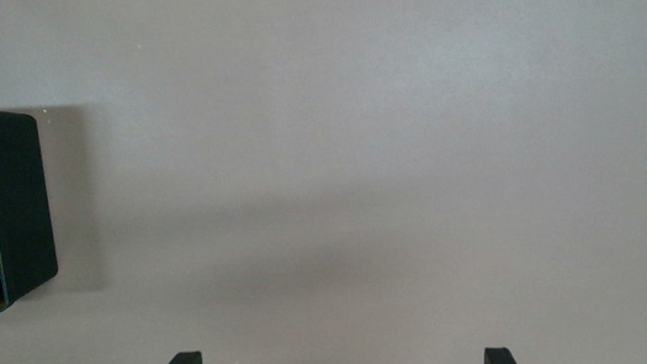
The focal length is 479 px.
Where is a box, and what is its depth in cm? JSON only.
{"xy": [16, 207], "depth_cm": 55.7}
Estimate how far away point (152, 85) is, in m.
0.61
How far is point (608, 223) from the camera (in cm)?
62.3
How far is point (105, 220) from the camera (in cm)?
64.2
